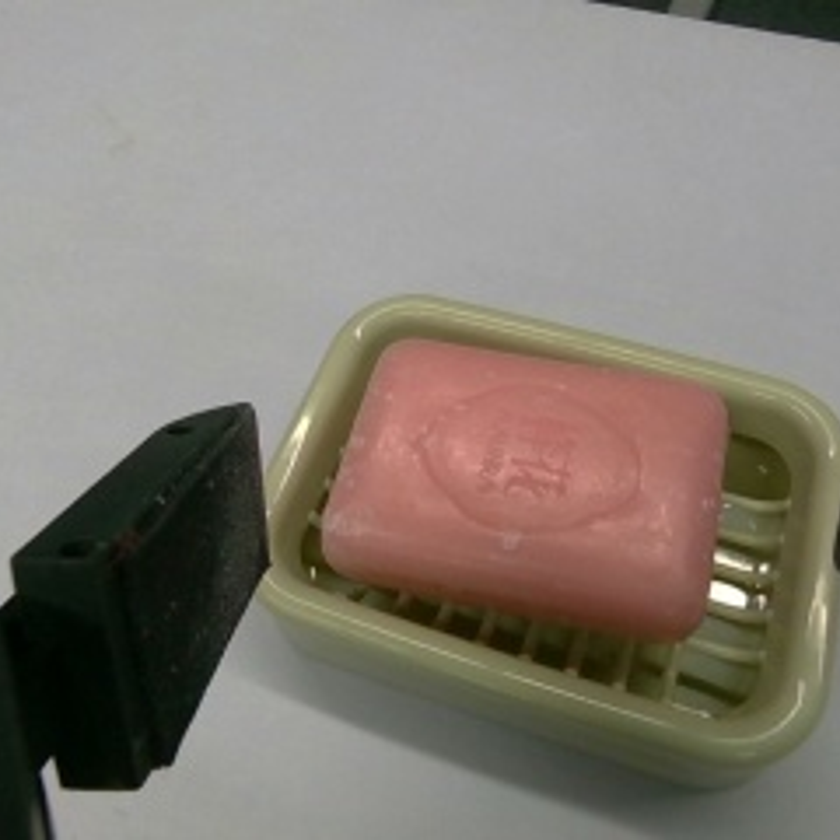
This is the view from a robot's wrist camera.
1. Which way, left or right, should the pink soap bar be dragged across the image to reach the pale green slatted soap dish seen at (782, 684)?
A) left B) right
B) right
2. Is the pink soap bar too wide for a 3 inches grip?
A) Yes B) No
B) No
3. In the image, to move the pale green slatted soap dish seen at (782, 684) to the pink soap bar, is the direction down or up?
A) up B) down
A) up
